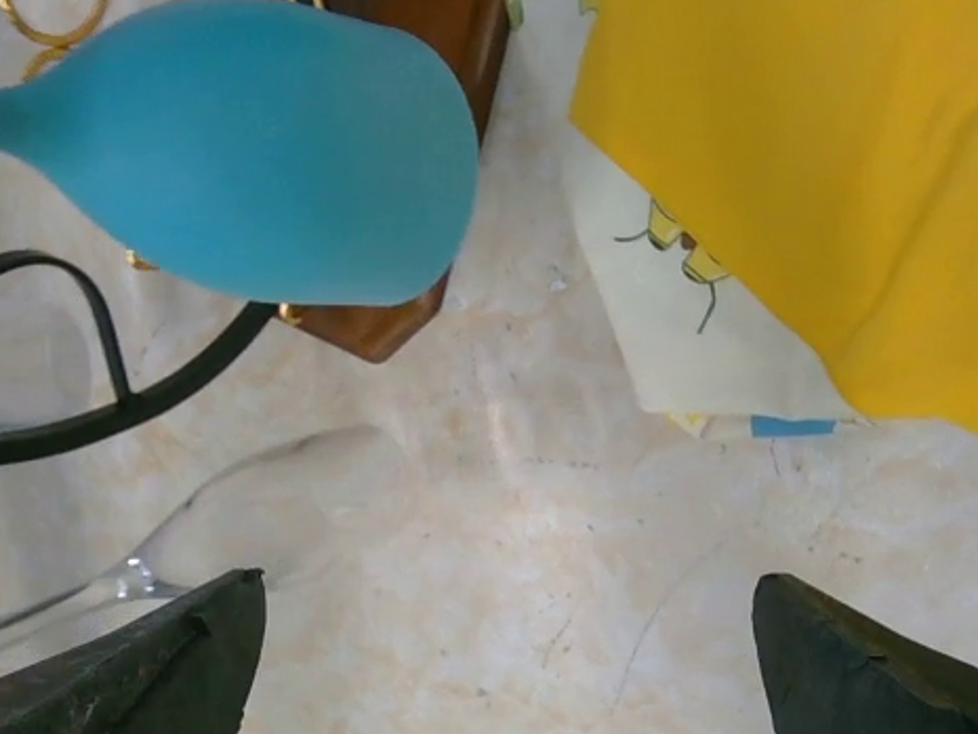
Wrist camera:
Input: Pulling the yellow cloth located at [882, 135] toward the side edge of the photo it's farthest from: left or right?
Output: left
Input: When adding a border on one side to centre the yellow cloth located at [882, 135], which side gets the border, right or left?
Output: right
